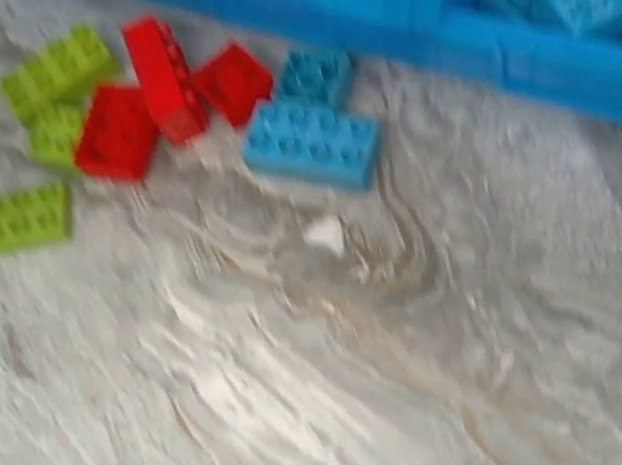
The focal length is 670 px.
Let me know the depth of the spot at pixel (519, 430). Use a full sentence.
The spot at pixel (519, 430) lies at roughly 276mm from the camera.
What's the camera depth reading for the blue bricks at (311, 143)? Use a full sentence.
The camera is separated from the blue bricks at (311, 143) by 325mm.
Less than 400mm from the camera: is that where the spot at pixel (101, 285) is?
Yes
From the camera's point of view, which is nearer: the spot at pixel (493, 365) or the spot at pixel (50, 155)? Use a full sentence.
Between the spot at pixel (50, 155) and the spot at pixel (493, 365), the nearer to the camera turns out to be the spot at pixel (493, 365).
